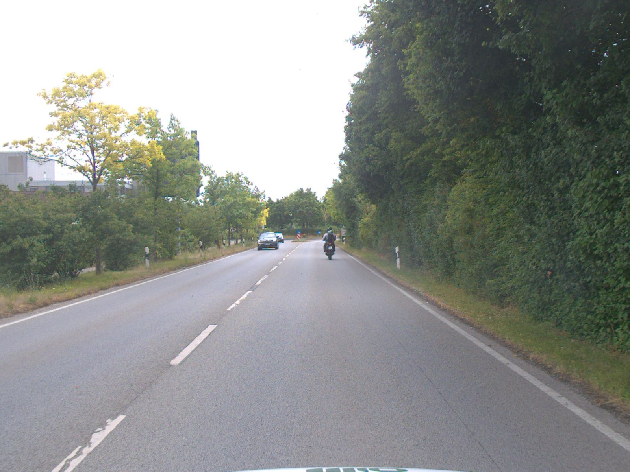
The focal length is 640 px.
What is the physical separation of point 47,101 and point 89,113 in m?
3.61

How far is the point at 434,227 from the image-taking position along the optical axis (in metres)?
19.3

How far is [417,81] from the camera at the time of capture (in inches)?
444

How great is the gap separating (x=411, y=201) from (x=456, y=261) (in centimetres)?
506

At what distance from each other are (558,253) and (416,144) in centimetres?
1297

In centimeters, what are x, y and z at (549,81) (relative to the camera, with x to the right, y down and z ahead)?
(315, -199, 850)

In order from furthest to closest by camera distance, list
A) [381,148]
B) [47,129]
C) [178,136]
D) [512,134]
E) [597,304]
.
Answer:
[178,136]
[381,148]
[47,129]
[512,134]
[597,304]

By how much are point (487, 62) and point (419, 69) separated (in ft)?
4.68

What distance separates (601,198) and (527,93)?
217 centimetres

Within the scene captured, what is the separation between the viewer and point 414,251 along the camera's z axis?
84.0ft

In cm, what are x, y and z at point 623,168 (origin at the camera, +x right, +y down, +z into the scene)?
(360, -76, 736)

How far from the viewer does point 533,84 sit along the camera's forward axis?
913 centimetres

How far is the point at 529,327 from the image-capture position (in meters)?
9.77

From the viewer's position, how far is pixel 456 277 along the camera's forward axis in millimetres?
17374

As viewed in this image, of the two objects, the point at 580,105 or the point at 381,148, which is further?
the point at 381,148

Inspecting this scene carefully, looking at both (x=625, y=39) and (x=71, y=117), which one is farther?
(x=71, y=117)

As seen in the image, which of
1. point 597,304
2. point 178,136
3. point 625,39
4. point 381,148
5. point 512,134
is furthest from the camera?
point 178,136

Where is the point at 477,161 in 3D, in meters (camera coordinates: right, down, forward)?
(3.63, -1.58, 14.10)

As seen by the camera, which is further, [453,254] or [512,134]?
[453,254]

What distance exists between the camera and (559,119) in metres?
7.68

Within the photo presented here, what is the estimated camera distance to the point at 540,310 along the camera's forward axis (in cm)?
1091

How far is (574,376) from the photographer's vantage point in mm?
6724

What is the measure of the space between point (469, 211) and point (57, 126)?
49.4ft
